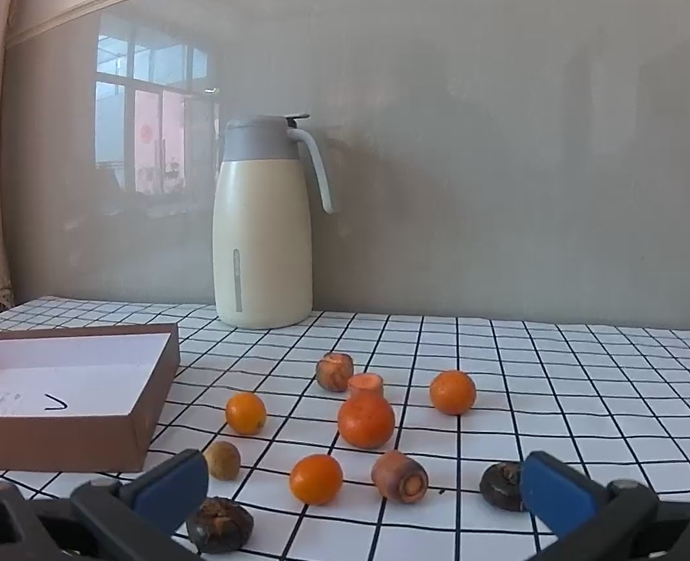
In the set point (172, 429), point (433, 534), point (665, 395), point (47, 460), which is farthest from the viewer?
point (665, 395)

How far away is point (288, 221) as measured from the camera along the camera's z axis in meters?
0.605

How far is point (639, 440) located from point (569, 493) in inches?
12.33

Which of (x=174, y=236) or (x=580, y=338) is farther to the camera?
(x=174, y=236)

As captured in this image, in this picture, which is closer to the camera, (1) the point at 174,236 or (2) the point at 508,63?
(2) the point at 508,63

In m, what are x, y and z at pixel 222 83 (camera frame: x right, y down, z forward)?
(-0.189, -0.306, 0.689)

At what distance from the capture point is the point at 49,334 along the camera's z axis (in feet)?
1.554

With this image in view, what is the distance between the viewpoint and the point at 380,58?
63.6 cm

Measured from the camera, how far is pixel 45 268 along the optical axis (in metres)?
0.821

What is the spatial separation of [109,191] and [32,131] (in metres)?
0.254

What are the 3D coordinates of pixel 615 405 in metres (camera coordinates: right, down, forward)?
(0.255, 0.111, 0.394)

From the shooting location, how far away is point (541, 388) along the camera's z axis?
1.431 ft

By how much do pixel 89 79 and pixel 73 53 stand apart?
0.080 metres

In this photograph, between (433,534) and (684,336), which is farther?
(684,336)

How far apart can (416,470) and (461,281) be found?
1.402 feet

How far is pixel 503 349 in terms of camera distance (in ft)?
1.778

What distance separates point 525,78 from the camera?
599 mm

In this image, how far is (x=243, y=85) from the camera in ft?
2.237

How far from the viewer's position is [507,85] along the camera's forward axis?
607mm

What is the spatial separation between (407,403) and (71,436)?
0.923 ft

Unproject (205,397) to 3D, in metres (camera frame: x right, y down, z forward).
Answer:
(-0.131, 0.107, 0.429)

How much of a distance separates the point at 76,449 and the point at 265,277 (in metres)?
0.344

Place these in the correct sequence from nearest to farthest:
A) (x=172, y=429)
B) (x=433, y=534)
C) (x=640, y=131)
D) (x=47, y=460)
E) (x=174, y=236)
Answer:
(x=433, y=534) → (x=47, y=460) → (x=172, y=429) → (x=640, y=131) → (x=174, y=236)
